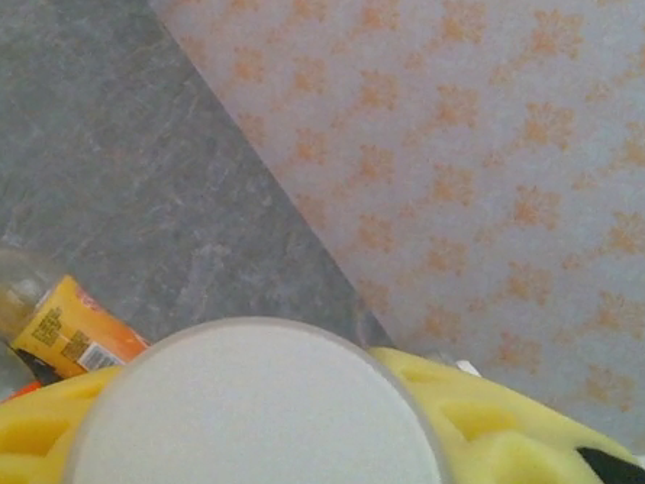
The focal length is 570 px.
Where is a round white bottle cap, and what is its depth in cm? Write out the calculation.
Position in the image: (244, 415)
Edges: (86, 417), (423, 417)
Span in the image = 423 - 86 = 337 px
True span: about 3.5 cm
Distance = focal length * true span / span in the image = 570 * 3.5 / 337 = 5.9 cm
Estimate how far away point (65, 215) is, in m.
0.513
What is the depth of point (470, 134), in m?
0.645
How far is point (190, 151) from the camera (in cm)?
66.4
